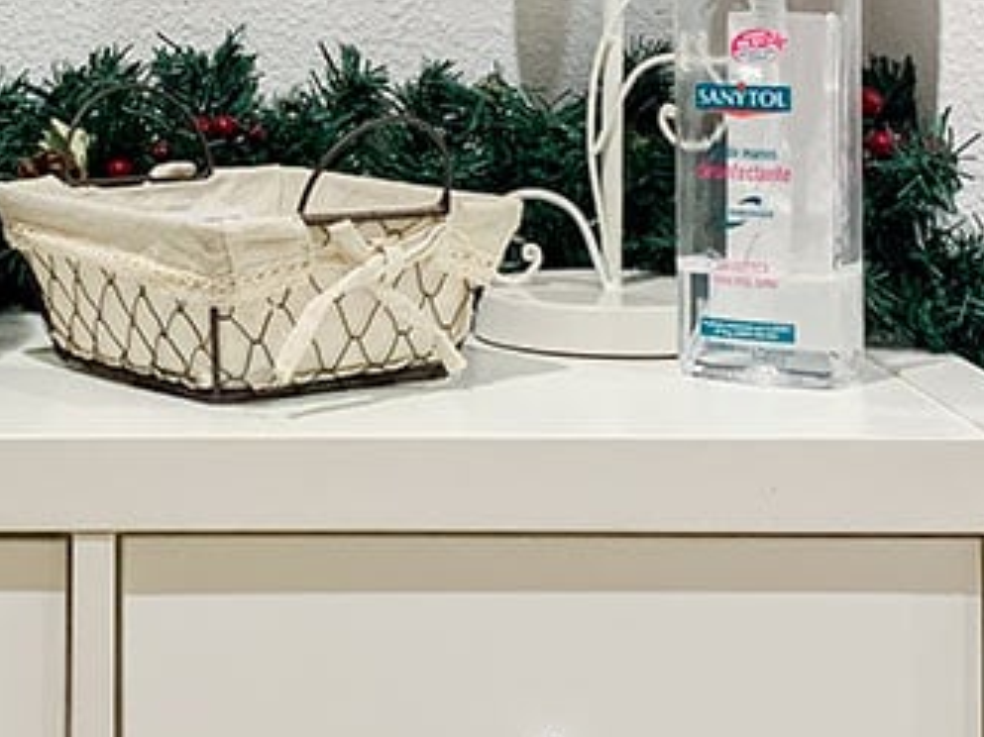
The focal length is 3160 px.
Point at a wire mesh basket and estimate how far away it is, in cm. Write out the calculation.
Location: (260, 274)
Edge pixels: (31, 268), (486, 280)
Size in the image = sqrt((486 - 31)^2 + (280 - 268)^2) = 455 px
True size: about 17.9 cm
Depth = focal length * true size / size in the image = 3160 * 17.9 / 455 = 124.3 cm
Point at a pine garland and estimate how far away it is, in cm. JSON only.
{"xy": [542, 147], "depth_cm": 144.3}
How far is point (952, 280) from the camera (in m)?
1.367
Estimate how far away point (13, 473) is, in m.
1.163
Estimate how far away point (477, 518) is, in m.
1.161
